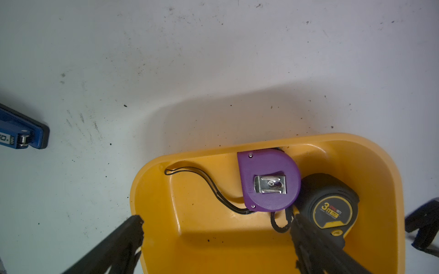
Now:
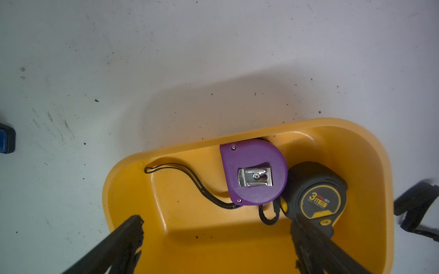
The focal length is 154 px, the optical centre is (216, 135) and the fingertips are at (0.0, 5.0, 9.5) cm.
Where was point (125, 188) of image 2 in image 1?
[148, 187]
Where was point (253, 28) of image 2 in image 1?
[272, 48]
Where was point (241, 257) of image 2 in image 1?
[251, 263]
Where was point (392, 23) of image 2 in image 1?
[402, 49]
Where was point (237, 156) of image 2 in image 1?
[253, 163]
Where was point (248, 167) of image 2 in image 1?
[263, 174]
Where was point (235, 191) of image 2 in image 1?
[249, 196]
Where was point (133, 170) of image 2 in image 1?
[156, 171]
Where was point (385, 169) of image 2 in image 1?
[396, 183]
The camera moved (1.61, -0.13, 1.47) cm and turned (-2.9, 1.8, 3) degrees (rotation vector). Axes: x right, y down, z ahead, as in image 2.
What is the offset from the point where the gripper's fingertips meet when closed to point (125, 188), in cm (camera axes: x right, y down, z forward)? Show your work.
Match in image 1: (148, 187)
Lens distortion: small
With the camera's turn undone = (148, 187) rotated by (2.9, -1.8, -3) degrees = (146, 183)
Shift in x = 146 − 125 = 21 px
Pixels from centre = 146 − 216 = -70 px
Depth = (focal length × move right − pixels from centre × move ahead) / shift = (154 × 1.61 − (-70) × 1.47) / 21 = (247.94 − (-102.9)) / 21 = 350.84 / 21 = 16.7 cm
Right of the camera ≈ -9.9 cm
Down from the camera ≈ 5.4 cm
From the fingertips = (right, down, depth) − fingertips = (-9.9, 5.4, 16.7) − (0.0, 5.0, 9.5) = (-9.9, 0.4, 7.2) cm
Would the fingertips close on that exact spot? no
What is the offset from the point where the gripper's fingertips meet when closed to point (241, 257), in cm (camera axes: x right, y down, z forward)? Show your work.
Match in image 1: (251, 263)
Lens distortion: small
With the camera's turn undone = (251, 263) rotated by (2.9, -1.8, -3) degrees = (251, 248)
Shift in x = 251 − 241 = 10 px
Pixels from centre = 251 − 216 = 35 px
Depth = (focal length × move right − pixels from centre × move ahead) / shift = (154 × 1.61 − 35 × 1.47) / 10 = (247.94 − 51.45) / 10 = 196.49 / 10 = 19.6 cm
Right of the camera ≈ 3.1 cm
Down from the camera ≈ 14.6 cm
From the fingertips = (right, down, depth) − fingertips = (3.1, 14.6, 19.6) − (0.0, 5.0, 9.5) = (3.1, 9.6, 10.1) cm
Would the fingertips close on that exact spot? no
